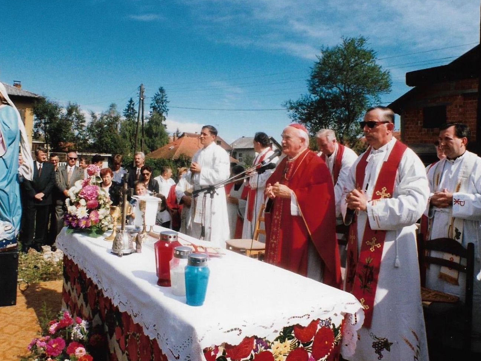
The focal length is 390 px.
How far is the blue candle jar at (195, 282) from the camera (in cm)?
188.8
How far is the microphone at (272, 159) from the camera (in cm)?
423.4
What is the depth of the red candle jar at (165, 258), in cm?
227.9
